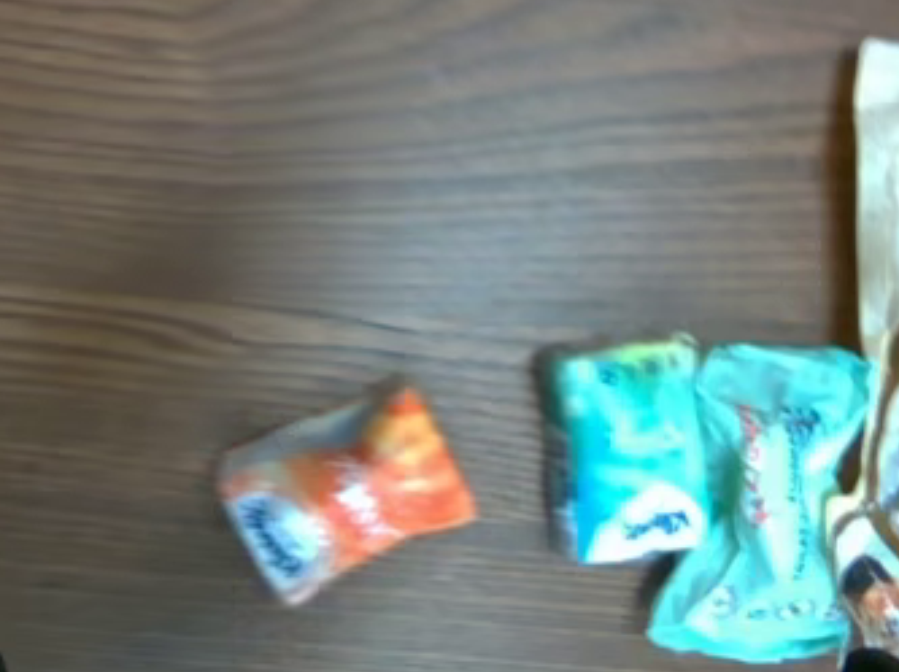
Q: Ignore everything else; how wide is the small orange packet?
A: Around 7.2 cm
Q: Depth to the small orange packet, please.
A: Around 28.3 cm
